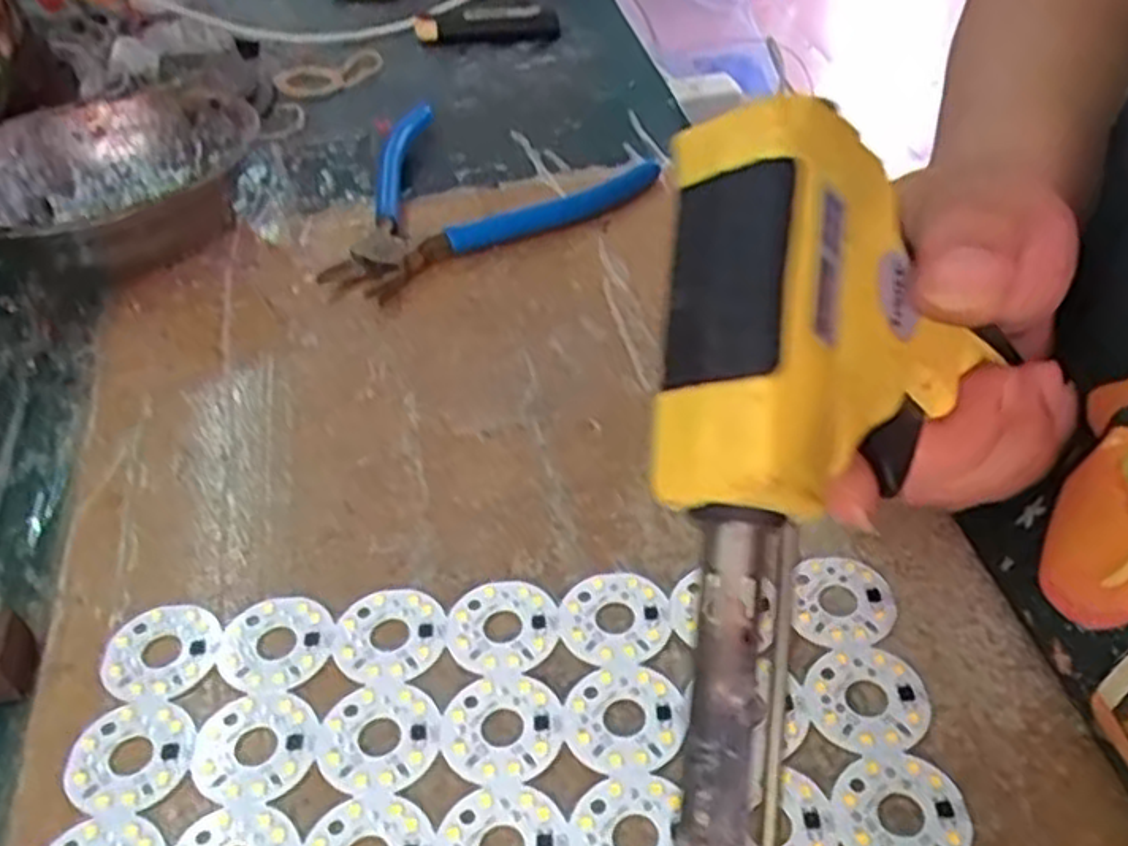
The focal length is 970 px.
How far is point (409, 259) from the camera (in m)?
0.419
